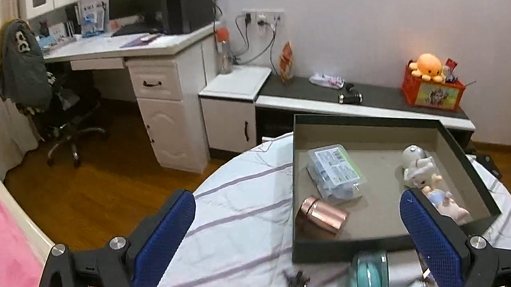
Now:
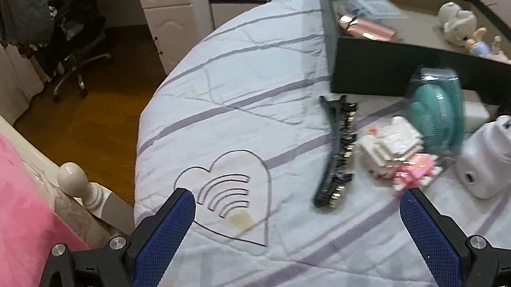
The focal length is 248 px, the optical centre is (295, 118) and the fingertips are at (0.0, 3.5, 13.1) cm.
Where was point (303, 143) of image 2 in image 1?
out of view
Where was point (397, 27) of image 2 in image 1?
[352, 200]
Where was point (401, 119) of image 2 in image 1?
out of view
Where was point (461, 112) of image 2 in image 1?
[386, 286]
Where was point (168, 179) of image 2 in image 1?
out of view
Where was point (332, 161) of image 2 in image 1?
out of view
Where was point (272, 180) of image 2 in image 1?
out of view
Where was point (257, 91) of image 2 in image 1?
[236, 263]
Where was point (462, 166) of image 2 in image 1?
out of view
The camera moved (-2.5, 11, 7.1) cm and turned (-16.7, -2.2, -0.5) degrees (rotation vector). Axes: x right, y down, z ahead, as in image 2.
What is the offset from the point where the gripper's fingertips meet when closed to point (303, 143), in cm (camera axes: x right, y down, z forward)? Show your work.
Same point in image 1: out of view, so can't triangulate
Estimated depth: about 17.4 cm
Right of the camera = (x - centre x) * depth / focal length = (303 - 295) * 17.4 / 248 = 0.6 cm
Down from the camera = (y - centre y) * depth / focal length = (143 - 118) * 17.4 / 248 = 1.8 cm
Offset = (right, down, depth) - fingertips = (0.6, 1.8, 17.4) - (0.0, 3.5, 13.1) = (0.6, -1.7, 4.3) cm
Between the fingers? no
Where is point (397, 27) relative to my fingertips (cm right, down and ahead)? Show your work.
Same point in image 1: (352, 200)
Lens distortion: too large to triangulate
Estimated depth: about 26.0 cm
Right of the camera: about 11.9 cm
Down from the camera: about -10.8 cm
Offset = (right, down, depth) - fingertips = (11.9, -10.8, 26.0) - (0.0, 3.5, 13.1) = (11.9, -14.3, 12.9) cm
Between the fingers? no
